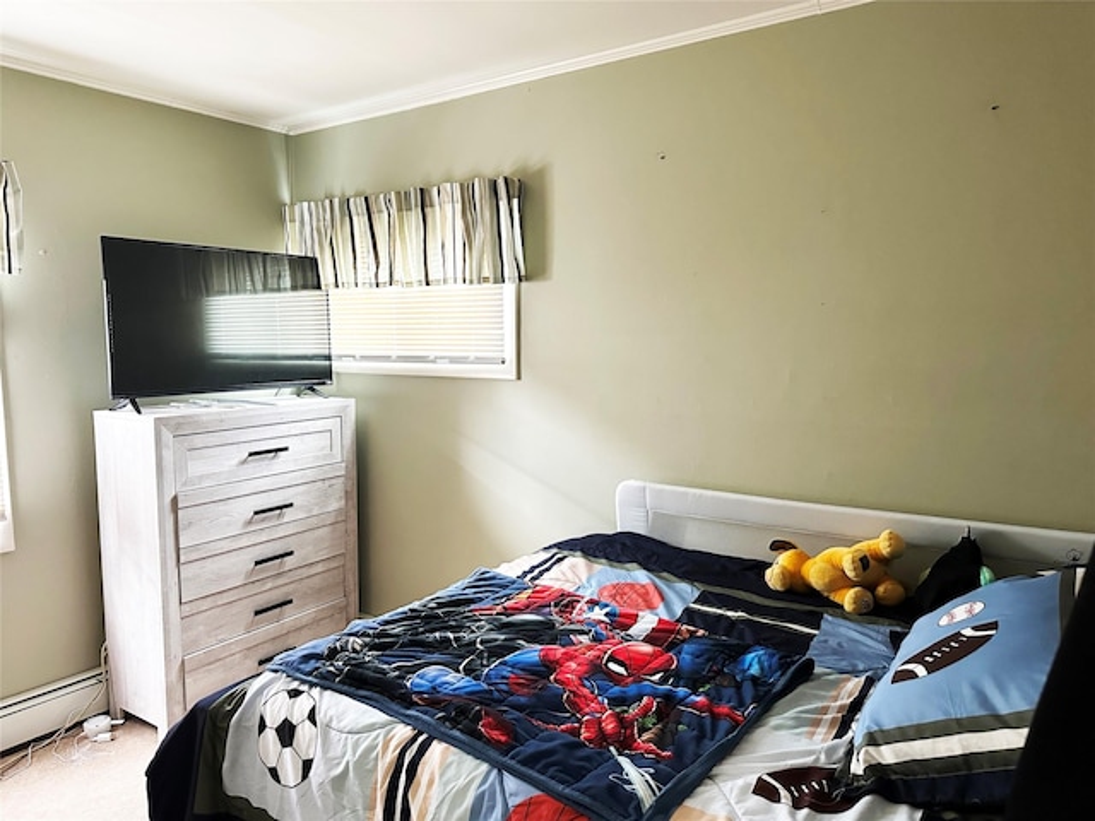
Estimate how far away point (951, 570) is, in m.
2.119
